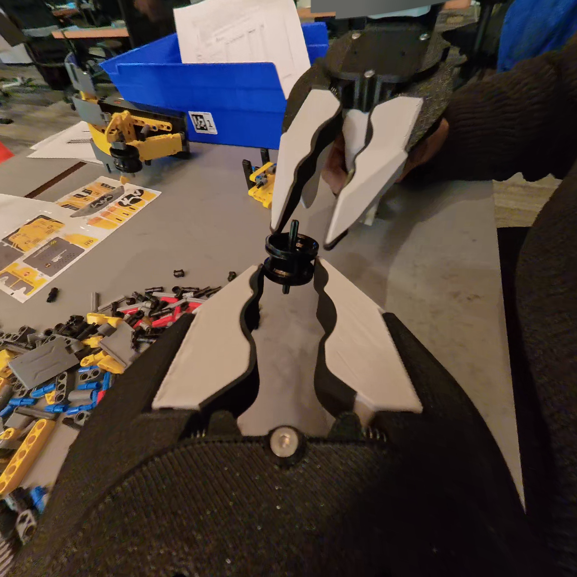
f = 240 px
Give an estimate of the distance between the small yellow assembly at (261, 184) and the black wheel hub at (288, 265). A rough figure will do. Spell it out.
Eight inches.
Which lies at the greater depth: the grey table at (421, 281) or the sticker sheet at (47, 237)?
The sticker sheet.
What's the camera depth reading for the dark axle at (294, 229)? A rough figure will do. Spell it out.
Five inches.
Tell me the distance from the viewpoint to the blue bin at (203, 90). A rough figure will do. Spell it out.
Thirteen inches.
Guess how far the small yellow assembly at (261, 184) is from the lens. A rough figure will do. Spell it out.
Eleven inches.
